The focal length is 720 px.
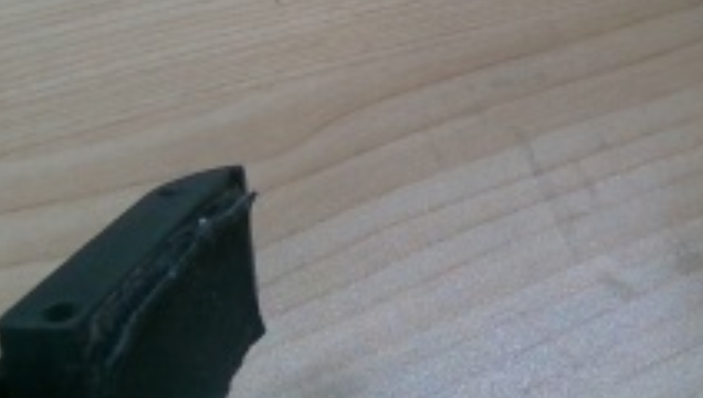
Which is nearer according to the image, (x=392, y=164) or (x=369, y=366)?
(x=369, y=366)

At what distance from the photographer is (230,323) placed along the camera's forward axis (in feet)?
0.295

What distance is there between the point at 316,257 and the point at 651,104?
0.083 m

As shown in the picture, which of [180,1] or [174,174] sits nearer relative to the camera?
[174,174]

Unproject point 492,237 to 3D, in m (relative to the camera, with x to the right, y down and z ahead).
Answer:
(0.029, 0.008, 0.144)

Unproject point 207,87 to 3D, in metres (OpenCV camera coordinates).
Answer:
(-0.032, -0.025, 0.169)

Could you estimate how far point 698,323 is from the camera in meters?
0.131

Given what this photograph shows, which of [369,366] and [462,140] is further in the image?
[462,140]

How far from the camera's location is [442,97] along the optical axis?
0.532 ft

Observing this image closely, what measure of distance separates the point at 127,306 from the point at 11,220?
9.8cm

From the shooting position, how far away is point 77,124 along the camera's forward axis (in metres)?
0.167

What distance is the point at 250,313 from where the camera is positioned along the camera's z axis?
0.312ft

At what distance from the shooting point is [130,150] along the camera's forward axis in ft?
0.533

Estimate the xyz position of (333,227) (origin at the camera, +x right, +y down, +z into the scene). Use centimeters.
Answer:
(-0.3, 0.6, 14.9)

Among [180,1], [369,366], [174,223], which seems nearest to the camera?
[174,223]

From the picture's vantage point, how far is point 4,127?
0.168 meters

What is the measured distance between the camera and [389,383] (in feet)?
0.434

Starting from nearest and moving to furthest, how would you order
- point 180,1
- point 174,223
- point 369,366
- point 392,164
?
point 174,223 < point 369,366 < point 392,164 < point 180,1

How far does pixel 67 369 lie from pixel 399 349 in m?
0.077

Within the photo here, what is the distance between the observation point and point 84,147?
164 mm

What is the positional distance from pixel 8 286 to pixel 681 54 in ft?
0.502

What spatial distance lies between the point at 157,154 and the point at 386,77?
0.052 m

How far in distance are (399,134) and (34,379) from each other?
0.337 feet
